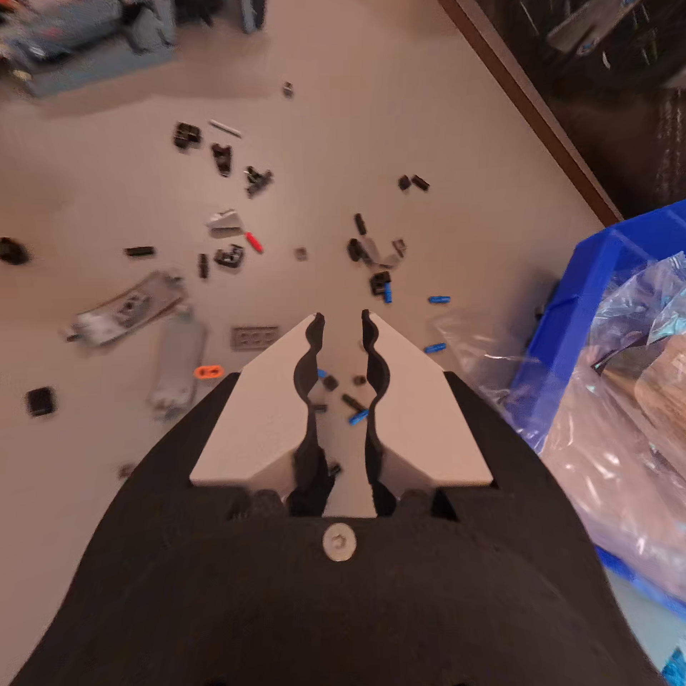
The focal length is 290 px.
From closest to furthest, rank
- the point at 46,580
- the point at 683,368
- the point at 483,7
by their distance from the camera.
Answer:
the point at 46,580
the point at 683,368
the point at 483,7

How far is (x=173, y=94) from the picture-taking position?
21.5 cm

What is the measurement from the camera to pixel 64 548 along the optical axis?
0.525 ft

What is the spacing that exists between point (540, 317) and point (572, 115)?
202 millimetres

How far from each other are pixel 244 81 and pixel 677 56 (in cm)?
31.8

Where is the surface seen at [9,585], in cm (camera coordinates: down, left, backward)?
(12.9, 17.8, -15.3)

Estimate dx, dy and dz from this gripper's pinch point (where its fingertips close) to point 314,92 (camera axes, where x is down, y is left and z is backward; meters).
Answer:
(-0.193, 0.024, -0.086)

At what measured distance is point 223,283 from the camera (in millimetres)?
200

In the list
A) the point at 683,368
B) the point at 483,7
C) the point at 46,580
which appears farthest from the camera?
the point at 483,7

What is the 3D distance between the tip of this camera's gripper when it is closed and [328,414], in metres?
0.08

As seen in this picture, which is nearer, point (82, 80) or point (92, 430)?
point (92, 430)

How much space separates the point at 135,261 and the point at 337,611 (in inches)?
8.81

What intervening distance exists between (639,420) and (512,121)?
276mm

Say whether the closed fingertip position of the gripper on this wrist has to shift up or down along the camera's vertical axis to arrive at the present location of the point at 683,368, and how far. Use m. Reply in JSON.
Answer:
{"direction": "down", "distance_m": 0.031}

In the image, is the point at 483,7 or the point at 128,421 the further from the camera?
the point at 483,7

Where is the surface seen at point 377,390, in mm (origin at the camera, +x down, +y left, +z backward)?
(18, -13, -109)

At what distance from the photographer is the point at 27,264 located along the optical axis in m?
0.18

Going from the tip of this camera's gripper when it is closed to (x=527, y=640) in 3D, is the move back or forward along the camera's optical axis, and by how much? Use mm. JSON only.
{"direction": "back", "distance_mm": 113}

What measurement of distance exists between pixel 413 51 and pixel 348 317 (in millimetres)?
261

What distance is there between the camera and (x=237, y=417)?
7.7cm

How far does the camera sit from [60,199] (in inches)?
7.44

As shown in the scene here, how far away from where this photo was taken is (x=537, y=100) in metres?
0.28

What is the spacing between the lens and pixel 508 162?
0.26 metres

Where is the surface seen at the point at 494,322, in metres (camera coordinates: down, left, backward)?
(-0.016, -0.123, -0.234)

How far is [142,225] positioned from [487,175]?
28.1 centimetres

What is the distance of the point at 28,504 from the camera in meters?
0.16
